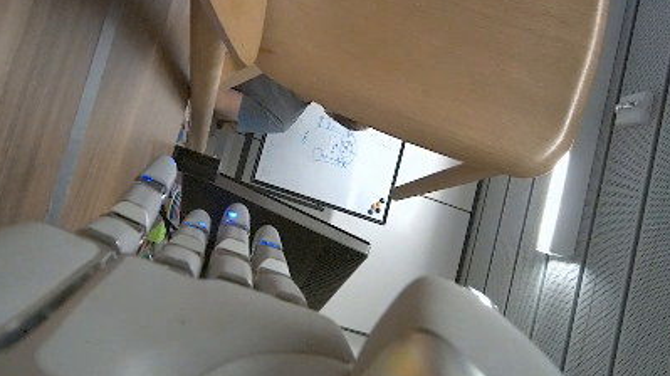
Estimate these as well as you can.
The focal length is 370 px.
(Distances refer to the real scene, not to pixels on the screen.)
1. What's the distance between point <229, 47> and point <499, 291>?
approximately 2.24 meters
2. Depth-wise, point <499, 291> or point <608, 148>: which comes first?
point <608, 148>
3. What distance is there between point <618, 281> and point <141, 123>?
approximately 1.82 meters
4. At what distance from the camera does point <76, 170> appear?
approximately 0.24 meters
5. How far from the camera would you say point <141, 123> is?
approximately 0.33 meters
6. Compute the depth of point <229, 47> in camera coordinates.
approximately 0.23 meters
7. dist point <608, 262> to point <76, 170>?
approximately 1.91 meters
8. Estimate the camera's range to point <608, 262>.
approximately 1.62 meters
